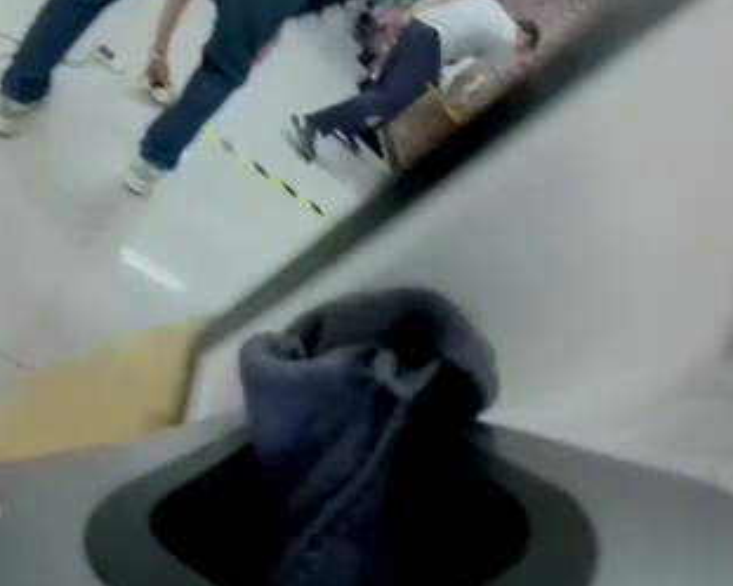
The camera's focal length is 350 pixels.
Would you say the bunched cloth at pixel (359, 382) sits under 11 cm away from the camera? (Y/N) Y
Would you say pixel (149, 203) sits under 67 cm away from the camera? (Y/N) N
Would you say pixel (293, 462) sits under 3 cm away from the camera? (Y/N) N
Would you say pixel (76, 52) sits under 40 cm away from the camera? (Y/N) N
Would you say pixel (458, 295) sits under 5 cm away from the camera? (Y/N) N
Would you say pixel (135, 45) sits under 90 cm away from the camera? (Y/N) N
